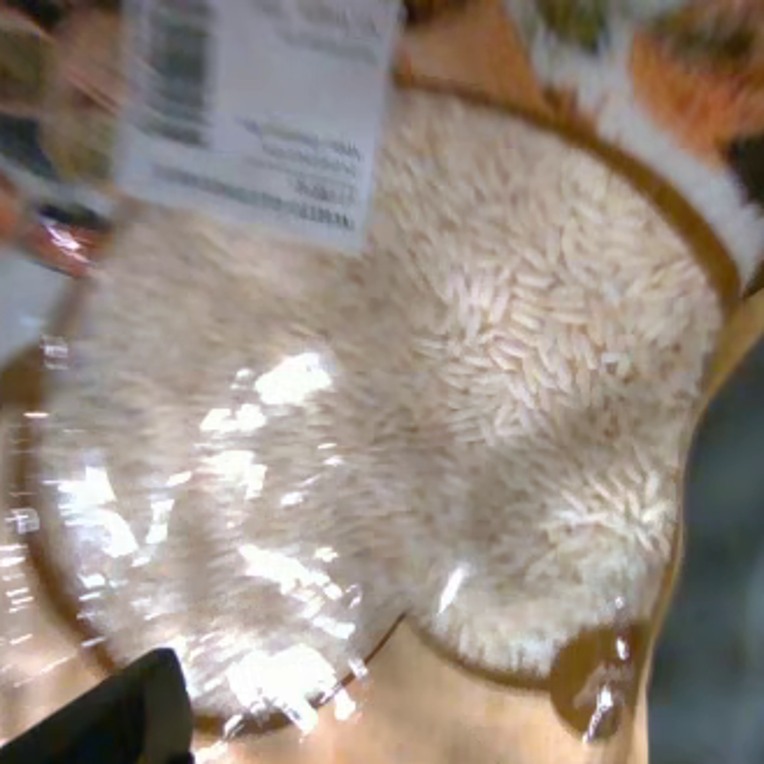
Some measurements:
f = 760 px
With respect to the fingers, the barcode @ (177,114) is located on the left.
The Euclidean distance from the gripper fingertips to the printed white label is 96 mm.
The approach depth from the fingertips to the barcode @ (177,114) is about 65 mm.
